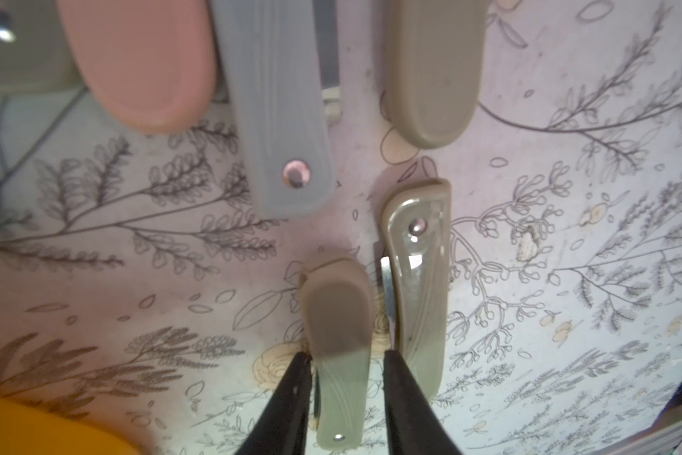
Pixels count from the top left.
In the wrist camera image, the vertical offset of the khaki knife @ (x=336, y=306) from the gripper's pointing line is 32mm up.
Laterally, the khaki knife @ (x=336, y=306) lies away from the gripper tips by 3mm to the left.
